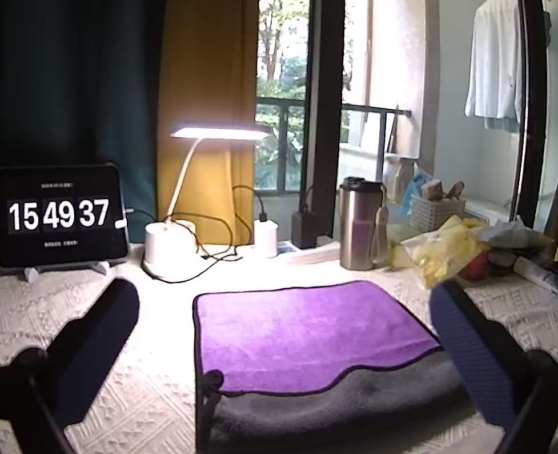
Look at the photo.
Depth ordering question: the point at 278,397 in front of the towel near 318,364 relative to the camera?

Yes

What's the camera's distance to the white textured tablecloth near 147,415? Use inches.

10.9 in from the camera.

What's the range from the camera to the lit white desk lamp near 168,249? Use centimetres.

Estimated at 58.1 cm.

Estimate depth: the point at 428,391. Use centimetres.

Somewhere near 29.3 cm.

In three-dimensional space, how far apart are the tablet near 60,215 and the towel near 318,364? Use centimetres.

~48.1 cm

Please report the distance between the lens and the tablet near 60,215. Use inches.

20.7 in, roughly.

